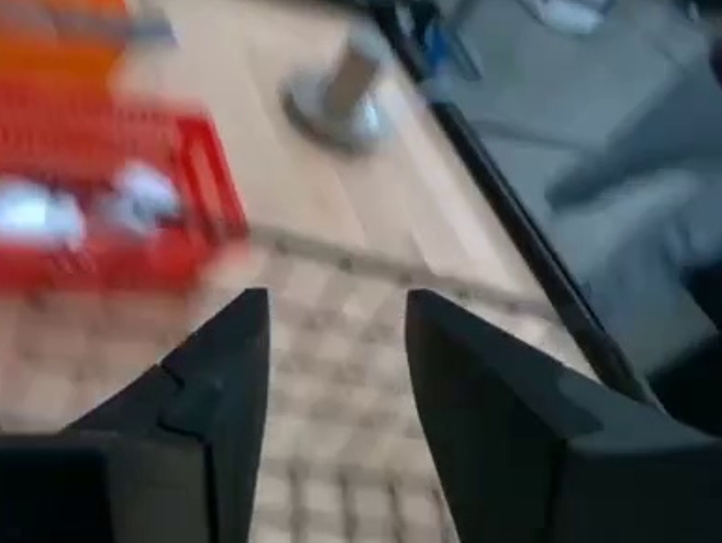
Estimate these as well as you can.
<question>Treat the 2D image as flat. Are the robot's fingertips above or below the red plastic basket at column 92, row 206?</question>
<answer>below</answer>
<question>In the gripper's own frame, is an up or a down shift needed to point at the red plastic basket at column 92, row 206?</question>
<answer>down</answer>
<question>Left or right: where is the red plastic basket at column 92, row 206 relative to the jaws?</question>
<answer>left</answer>
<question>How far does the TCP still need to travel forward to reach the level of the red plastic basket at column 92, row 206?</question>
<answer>22.4 centimeters</answer>
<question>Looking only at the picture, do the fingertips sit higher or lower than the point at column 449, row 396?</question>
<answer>higher</answer>
